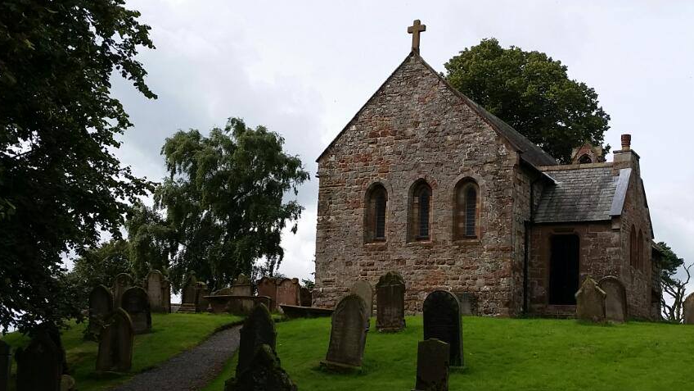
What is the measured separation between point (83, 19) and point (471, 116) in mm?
18109

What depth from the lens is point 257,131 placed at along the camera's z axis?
153ft

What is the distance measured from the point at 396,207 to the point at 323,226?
3.05m

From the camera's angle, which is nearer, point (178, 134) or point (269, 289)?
point (269, 289)

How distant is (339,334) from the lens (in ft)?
59.1

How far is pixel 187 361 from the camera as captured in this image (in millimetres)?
21258

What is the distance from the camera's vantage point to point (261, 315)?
56.3ft

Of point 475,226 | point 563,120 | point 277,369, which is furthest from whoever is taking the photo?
point 563,120

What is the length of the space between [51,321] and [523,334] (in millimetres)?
11623

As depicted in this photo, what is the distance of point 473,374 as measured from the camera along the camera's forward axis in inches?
696

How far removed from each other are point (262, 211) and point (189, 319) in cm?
1739

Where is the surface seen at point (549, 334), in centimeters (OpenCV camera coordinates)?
(519, 356, 2116)

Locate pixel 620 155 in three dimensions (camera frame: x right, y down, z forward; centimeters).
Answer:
(1045, -154, 3164)

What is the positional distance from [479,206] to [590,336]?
8.92m

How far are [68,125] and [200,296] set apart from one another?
1859 centimetres

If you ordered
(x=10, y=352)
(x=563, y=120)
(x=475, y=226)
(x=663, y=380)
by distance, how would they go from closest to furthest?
(x=10, y=352)
(x=663, y=380)
(x=475, y=226)
(x=563, y=120)

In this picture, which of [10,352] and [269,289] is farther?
[269,289]

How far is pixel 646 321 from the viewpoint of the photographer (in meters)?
25.2

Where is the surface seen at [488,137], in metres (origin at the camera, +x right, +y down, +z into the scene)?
(4.91, -2.02, 29.09)

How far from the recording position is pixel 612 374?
17278mm

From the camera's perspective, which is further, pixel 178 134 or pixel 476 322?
pixel 178 134

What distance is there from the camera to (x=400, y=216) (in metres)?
30.3

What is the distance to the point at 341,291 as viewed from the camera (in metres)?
30.8
